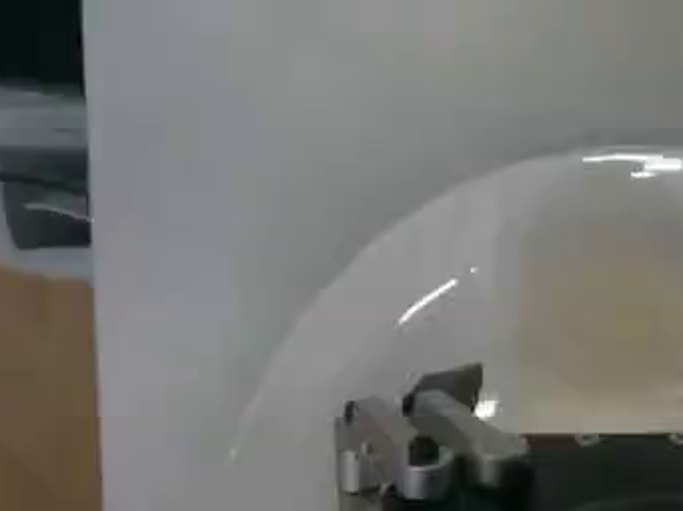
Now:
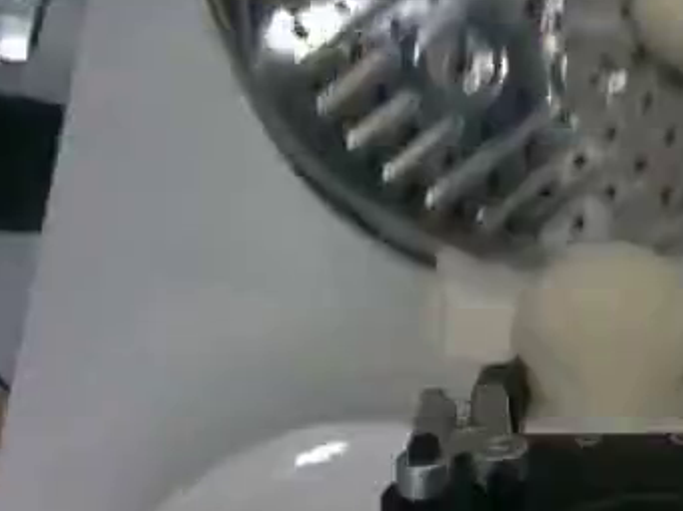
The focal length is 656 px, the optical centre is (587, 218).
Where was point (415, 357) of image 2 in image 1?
[663, 67]
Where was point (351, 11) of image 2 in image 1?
out of view
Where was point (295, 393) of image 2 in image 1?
[482, 141]
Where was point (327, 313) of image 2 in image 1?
[512, 9]
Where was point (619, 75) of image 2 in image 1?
out of view
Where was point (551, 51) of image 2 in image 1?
out of view
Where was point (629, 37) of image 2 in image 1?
out of view
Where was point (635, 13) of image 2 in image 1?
out of view
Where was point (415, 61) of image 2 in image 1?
out of view
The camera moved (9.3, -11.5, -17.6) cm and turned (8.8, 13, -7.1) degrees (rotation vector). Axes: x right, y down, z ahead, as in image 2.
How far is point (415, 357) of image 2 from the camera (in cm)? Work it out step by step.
Match in image 1: (663, 67)
Lens distortion: small
With the camera's turn undone = (663, 67) rotated by (-8.8, -13, 7.1) degrees = (525, 172)
Shift in y = 172 - 357 = -185 px
Pixels from centre = 172 - 218 = -46 px
Depth = (focal length · move down - pixels from centre · move ahead) / shift = (656 · (-11.5) - (-46) · (-17.6)) / (-185) = (-7544 - 809.6) / (-185) = -8353.6 / (-185) = 45.2 cm
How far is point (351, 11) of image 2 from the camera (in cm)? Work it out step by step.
Match in image 1: out of view, so can't triangulate
Estimated depth ≈ 32.7 cm
